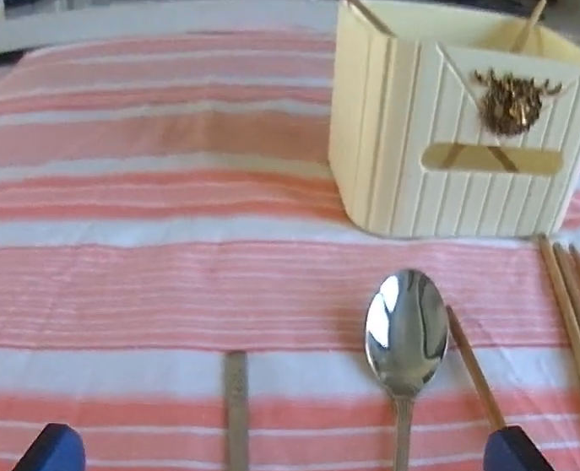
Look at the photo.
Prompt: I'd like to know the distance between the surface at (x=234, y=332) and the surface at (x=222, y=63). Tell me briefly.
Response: Best guess: 42.2 centimetres.

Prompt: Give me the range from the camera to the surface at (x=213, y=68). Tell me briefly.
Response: Somewhere near 56.9 centimetres.

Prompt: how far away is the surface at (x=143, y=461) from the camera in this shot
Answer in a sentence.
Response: The camera is 18.9 centimetres from the surface at (x=143, y=461).

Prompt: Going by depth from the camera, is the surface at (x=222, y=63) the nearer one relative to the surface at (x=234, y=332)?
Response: No

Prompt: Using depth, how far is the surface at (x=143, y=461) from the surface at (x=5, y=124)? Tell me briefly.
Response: Looks like 39.4 centimetres.

